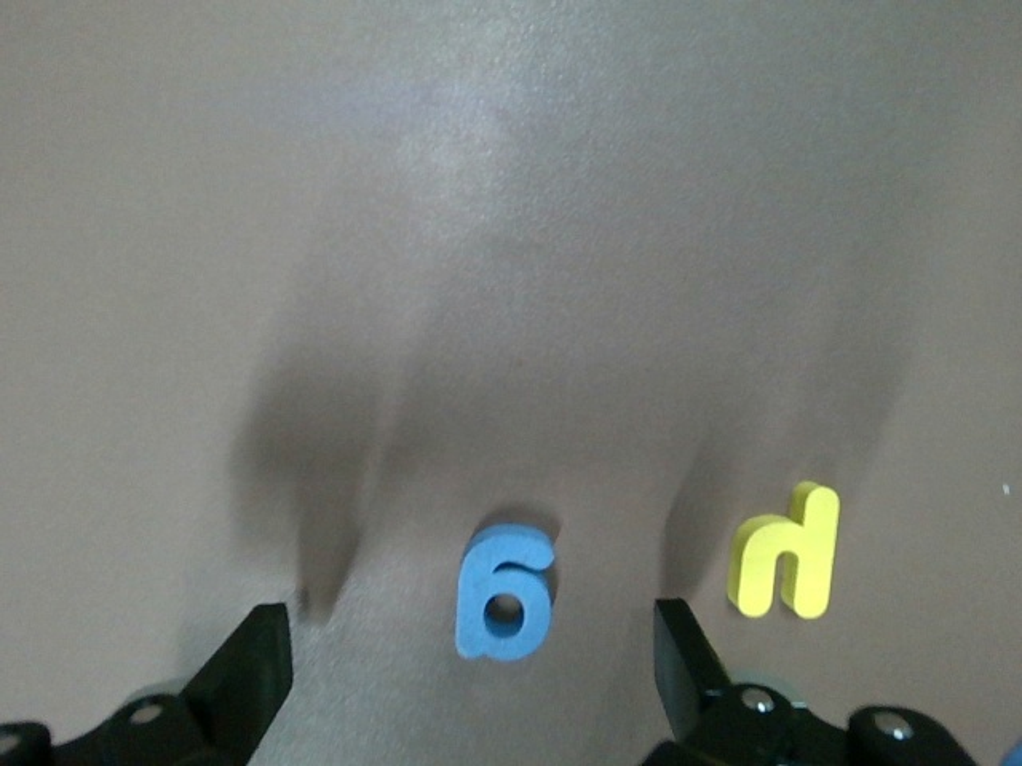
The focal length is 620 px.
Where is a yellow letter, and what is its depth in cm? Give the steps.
Pixel: (807, 535)
Opposite edges: (734, 544), (833, 556)
Apparent size = sqrt((833 - 734)^2 + (556 - 544)^2) = 100 px
Real size ≈ 2.4 cm
Depth = focal length * real size / apparent size = 620 * 2.4 / 100 = 14.9 cm
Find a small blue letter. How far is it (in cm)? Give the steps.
Pixel: (505, 559)
Opposite edges: (502, 660), (506, 524)
Apparent size = sqrt((506 - 502)^2 + (660 - 524)^2) = 136 px
Real size ≈ 3.4 cm
Depth = focal length * real size / apparent size = 620 * 3.4 / 136 = 15.5 cm
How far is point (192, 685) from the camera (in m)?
0.114
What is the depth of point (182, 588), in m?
0.155
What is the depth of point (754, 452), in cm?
15.6
